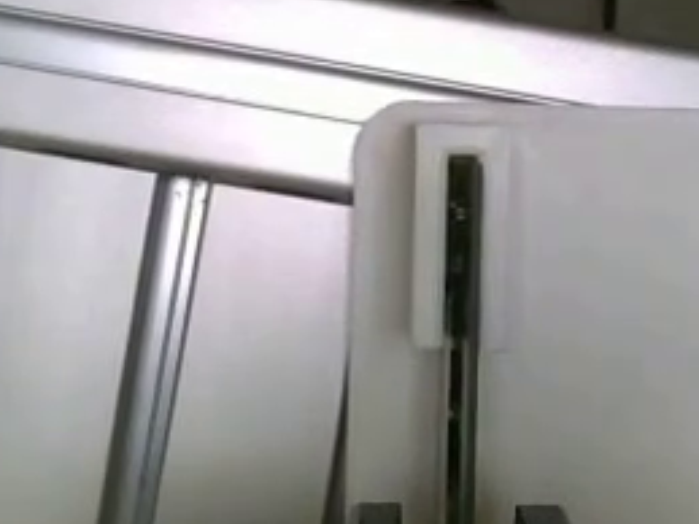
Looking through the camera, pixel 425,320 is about 0.170 m away.
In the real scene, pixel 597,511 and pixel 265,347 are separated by 0.065 m, point to point.
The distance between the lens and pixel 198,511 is 0.197 m.
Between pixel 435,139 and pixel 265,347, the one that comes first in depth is pixel 435,139.
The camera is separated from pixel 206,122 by 0.193 m.
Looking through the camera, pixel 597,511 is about 0.188 m away.
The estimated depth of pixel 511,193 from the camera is 0.185 m.
